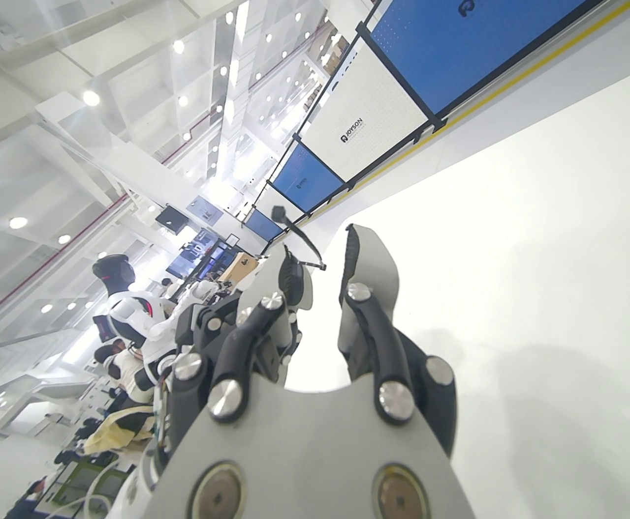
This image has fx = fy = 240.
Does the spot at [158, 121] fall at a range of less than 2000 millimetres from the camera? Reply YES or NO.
NO

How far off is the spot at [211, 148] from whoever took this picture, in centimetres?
about 622.7 centimetres

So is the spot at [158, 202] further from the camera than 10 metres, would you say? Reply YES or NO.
NO

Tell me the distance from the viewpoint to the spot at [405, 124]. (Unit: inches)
about 89.2 inches

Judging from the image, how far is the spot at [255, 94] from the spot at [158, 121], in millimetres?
about 2512 millimetres

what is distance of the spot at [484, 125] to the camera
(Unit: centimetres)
about 156.2 centimetres

